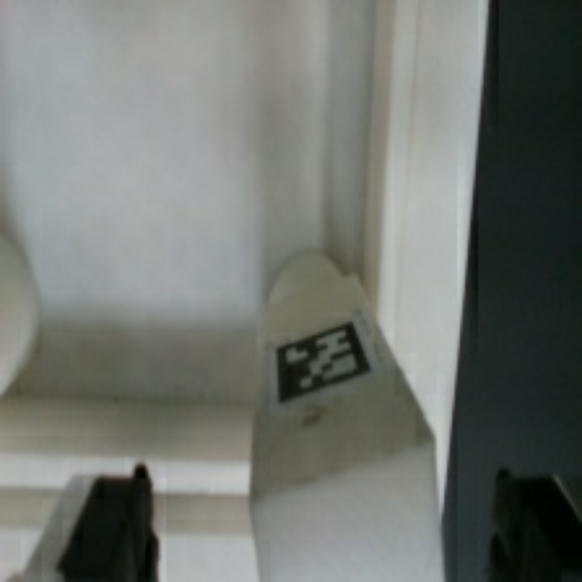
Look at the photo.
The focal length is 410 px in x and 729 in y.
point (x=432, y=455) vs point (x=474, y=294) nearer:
Point (x=432, y=455).
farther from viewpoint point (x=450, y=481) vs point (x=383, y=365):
Point (x=450, y=481).
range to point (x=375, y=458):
7.1 centimeters.
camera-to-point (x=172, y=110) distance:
14.7 centimeters.
